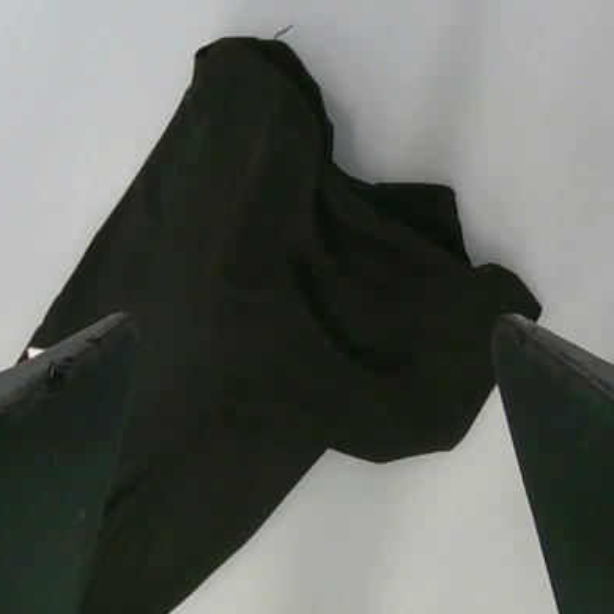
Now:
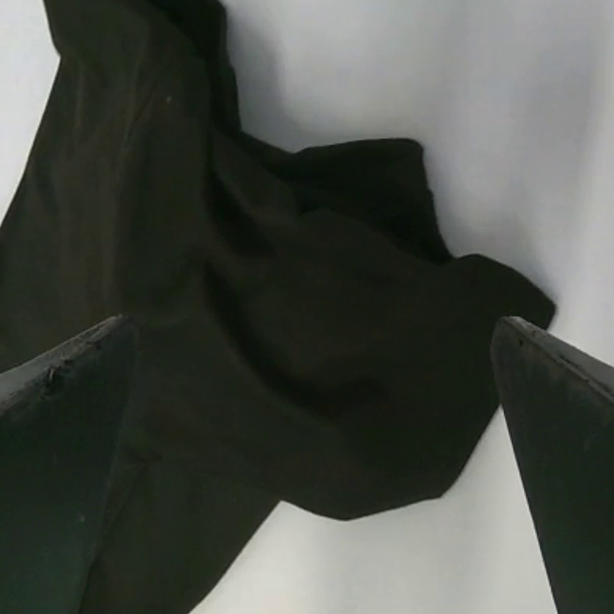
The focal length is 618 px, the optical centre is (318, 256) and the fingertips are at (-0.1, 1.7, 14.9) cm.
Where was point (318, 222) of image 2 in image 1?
[392, 231]
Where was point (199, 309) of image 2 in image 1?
[288, 289]
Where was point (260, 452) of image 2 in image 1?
[319, 406]
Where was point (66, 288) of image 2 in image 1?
[162, 277]
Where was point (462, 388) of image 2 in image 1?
[474, 362]
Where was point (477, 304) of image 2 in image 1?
[494, 298]
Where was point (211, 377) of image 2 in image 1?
[288, 344]
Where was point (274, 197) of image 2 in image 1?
[361, 211]
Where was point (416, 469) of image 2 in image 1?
[438, 424]
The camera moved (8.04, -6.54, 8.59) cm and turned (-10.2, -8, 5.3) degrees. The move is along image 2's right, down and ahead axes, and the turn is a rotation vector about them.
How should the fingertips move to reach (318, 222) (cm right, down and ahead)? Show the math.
Match in image 1: (392, 231)
Lens distortion: small
Without the rotation = (392, 231) rotated by (10.2, 8, -5.3) degrees = (477, 105)
Parallax in x = 477 - 318 = 159 px
Pixels from centre = 477 - 318 = 159 px
Depth = (focal length · move right - pixels from centre · move ahead) / parallax = (618 · 8.04 - 159 · 8.59) / 159 = (4968.72 - 1365.81) / 159 = 3602.91 / 159 = 22.7 cm
Right of the camera = (x - centre x) · depth / focal length = (318 - 318) · 22.7 / 618 = 0.0 cm
Down from the camera = (y - centre y) · depth / focal length = (222 - 256) · 22.7 / 618 = -1.2 cm
From the fingertips = (right, down, depth) - fingertips = (0.0, -1.2, 22.7) - (-0.1, 1.7, 14.9) = (0.1, -2.9, 7.8) cm
Would the fingertips close on that exact spot? no
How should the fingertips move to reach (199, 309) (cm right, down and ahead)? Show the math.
Match in image 1: (288, 289)
Lens distortion: small
Without the rotation = (288, 289) rotated by (10.2, 8, -5.3) degrees = (373, 177)
Parallax in x = 373 - 199 = 174 px
Pixels from centre = 373 - 318 = 55 px
Depth = (focal length · move right - pixels from centre · move ahead) / parallax = (618 · 8.04 - 55 · 8.59) / 174 = (4968.72 - 472.45) / 174 = 4496.27 / 174 = 25.8 cm
Right of the camera = (x - centre x) · depth / focal length = (199 - 318) · 25.8 / 618 = -5.0 cm
Down from the camera = (y - centre y) · depth / focal length = (309 - 256) · 25.8 / 618 = 2.2 cm
From the fingertips = (right, down, depth) - fingertips = (-5.0, 2.2, 25.8) - (-0.1, 1.7, 14.9) = (-4.9, 0.5, 10.9) cm
Would the fingertips close on that exact spot? no
